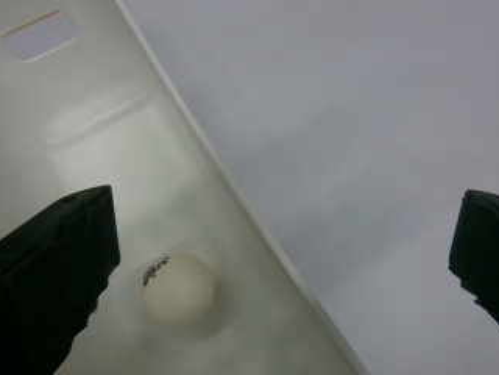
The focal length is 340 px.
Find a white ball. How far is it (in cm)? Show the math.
Location: (176, 288)
Opposite edges: (178, 252), (178, 327)
Span in the image = 327 - 252 = 75 px
Physical span ≈ 3.8 cm
Depth = focal length · physical span / span in the image = 340 · 3.8 / 75 = 17.2 cm
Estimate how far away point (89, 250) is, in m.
0.07
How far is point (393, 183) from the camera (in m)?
0.23
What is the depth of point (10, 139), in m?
0.21
